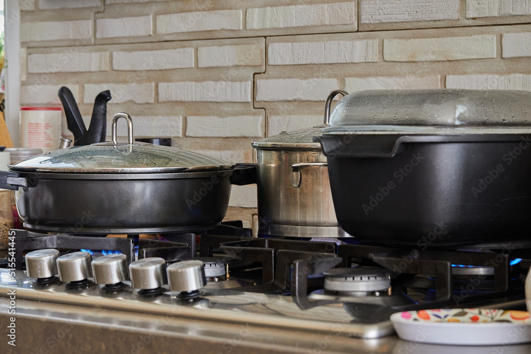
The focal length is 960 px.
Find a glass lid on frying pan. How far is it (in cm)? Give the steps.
Location: (120, 157)
Edges: (9, 165), (230, 164)
Size in the image = √((230 − 9)² + (165 − 164)²) = 221 px
Real size ≈ 29.3 cm
Distance = focal length × real size ÷ size in the image = 960 × 29.3 ÷ 221 = 127.3 cm
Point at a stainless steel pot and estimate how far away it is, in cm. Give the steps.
Location: (296, 184)
Edges: (293, 131), (298, 236)
Size in the image = √((298 − 293)² + (236 − 131)²) = 105 px
Real size ≈ 14.3 cm
Distance = focal length × real size ÷ size in the image = 960 × 14.3 ÷ 105 = 130.7 cm
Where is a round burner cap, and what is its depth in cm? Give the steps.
Location: (357, 279)
Edges: (324, 279), (390, 279)
Size in the image = 390 − 324 = 66 px
Real size ≈ 7.4 cm
Distance = focal length × real size ÷ size in the image = 960 × 7.4 ÷ 66 = 107.6 cm
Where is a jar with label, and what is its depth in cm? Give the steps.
Location: (40, 127)
Edges: (36, 106), (44, 152)
Size in the image = √((44 − 36)² + (152 − 106)²) = 47 px
Real size ≈ 9.0 cm
Distance = focal length × real size ÷ size in the image = 960 × 9.0 ÷ 47 = 183.8 cm
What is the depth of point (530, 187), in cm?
110.6
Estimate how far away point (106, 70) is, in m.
1.85
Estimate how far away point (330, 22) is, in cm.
163.6
